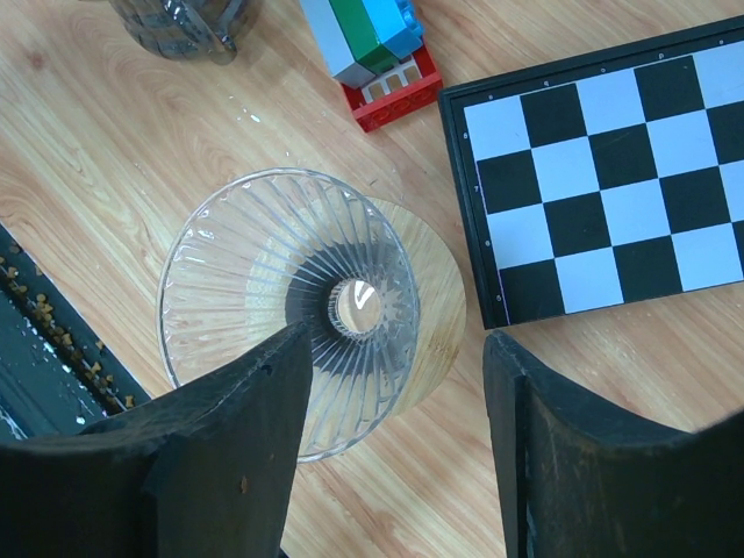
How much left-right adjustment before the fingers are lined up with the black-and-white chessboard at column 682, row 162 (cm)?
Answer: Right by 17 cm.
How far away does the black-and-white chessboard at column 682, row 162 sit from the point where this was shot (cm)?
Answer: 30 cm.
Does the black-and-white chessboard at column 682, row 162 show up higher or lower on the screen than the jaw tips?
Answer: Higher.
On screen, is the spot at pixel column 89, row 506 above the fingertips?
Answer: No.
